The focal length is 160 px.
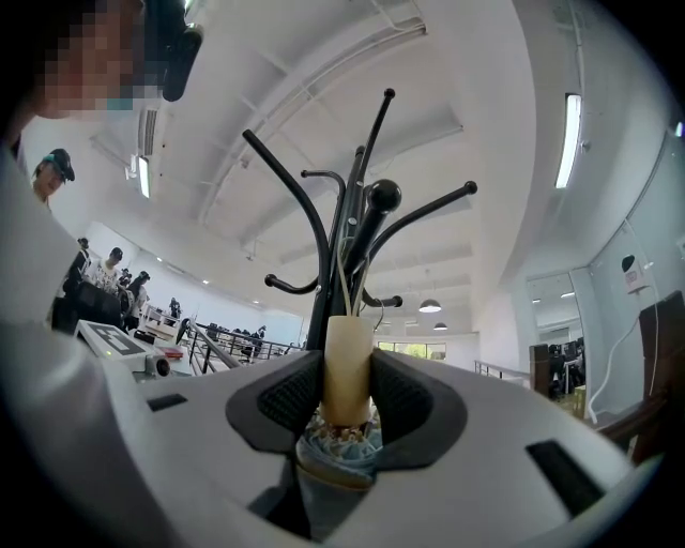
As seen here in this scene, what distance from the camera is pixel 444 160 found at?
1.81 metres

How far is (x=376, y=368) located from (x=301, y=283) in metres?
5.58

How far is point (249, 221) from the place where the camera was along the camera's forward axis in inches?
134.99

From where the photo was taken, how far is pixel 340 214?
228 millimetres

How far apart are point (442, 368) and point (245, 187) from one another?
3497 mm

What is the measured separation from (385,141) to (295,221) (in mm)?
2379

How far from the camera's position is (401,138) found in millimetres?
1686

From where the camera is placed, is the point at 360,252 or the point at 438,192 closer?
the point at 360,252

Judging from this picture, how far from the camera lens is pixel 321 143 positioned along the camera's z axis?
1.88 meters

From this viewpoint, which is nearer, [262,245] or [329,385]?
[329,385]

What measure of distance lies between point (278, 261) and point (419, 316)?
5.38 meters

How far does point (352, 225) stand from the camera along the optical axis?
209 mm

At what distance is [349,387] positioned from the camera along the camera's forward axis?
0.10 metres

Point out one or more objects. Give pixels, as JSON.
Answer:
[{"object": "grey fabric", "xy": [337, 451]}]

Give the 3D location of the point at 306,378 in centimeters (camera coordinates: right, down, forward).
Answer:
(-2.3, 6.2, 8.4)

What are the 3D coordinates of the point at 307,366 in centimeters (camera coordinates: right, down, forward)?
(-2.2, 5.6, 8.7)

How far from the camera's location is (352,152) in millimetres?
1976

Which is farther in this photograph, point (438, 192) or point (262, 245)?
point (262, 245)
